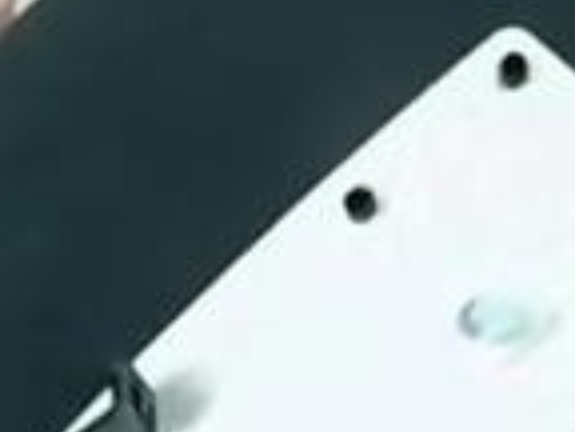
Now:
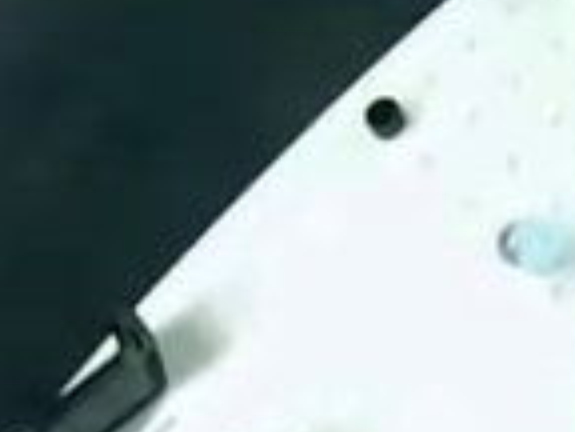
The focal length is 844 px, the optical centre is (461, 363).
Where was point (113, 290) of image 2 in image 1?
[108, 348]
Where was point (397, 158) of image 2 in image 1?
[371, 240]
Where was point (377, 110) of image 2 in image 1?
[353, 197]
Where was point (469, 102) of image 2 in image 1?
[434, 191]
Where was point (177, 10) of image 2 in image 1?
[168, 96]
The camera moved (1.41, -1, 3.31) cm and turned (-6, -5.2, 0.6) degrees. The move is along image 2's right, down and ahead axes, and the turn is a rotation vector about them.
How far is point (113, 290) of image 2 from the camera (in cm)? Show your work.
In image 1: (108, 348)
Lens distortion: too large to triangulate
Depth ≈ 28.9 cm
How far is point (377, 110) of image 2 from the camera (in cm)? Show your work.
In image 1: (353, 197)
Lens distortion: too large to triangulate
Depth ≈ 26.4 cm
